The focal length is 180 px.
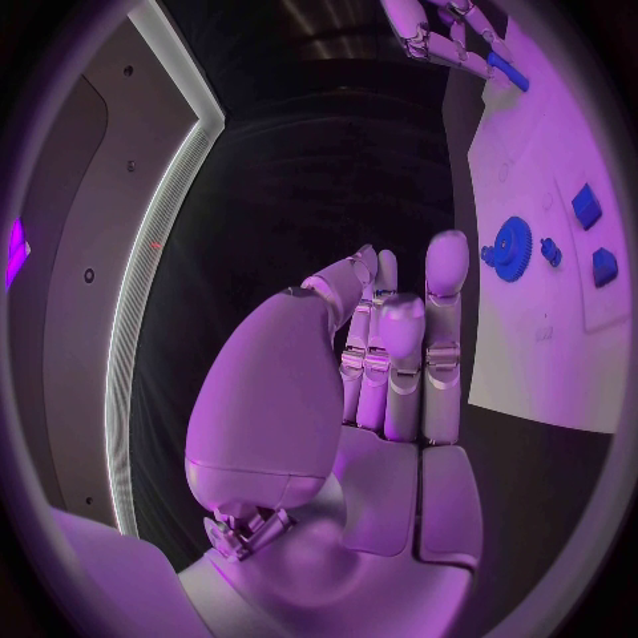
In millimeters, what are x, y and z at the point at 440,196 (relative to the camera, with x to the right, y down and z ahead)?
(495, -416, 597)

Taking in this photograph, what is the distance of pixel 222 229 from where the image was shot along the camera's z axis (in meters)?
0.866

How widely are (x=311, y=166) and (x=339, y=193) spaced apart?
22.5 centimetres

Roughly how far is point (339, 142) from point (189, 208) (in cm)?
111.5

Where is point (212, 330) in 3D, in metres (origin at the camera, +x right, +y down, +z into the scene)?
(-0.510, 0.037, 0.754)

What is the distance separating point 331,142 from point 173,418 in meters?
1.444

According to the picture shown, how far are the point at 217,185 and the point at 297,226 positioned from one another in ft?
2.546

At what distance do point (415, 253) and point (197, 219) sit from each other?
1.270 metres

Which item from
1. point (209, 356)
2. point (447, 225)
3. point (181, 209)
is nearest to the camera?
point (447, 225)

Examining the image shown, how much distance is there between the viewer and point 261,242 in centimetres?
76.8

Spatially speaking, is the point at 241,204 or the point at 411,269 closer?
the point at 411,269

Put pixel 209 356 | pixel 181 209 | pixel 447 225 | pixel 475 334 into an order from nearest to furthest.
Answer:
pixel 475 334, pixel 447 225, pixel 209 356, pixel 181 209

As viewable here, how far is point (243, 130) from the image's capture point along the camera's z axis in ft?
3.480

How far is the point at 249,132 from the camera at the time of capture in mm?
1029

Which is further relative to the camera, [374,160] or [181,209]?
[181,209]

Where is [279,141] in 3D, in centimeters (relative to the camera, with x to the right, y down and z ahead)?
(-25.9, -87.9, 89.4)

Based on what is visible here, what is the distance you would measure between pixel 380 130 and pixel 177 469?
1801 millimetres

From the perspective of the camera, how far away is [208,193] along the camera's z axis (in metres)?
1.000

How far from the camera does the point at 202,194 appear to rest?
40.22 inches

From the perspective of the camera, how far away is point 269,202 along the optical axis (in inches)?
31.70

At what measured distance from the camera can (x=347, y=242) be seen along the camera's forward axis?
658 millimetres

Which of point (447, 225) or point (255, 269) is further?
point (255, 269)

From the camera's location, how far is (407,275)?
1.904ft
